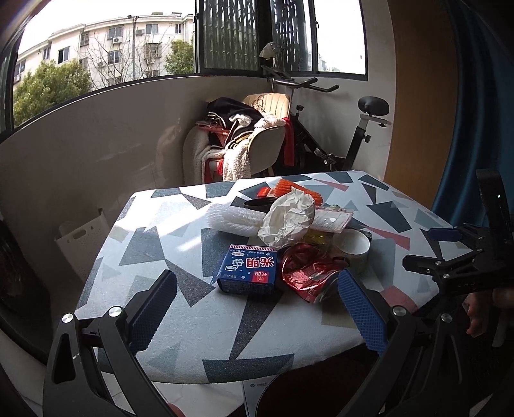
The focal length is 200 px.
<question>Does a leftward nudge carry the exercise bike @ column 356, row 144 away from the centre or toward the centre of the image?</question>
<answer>toward the centre</answer>
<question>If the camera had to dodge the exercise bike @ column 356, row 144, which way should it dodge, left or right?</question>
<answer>left</answer>
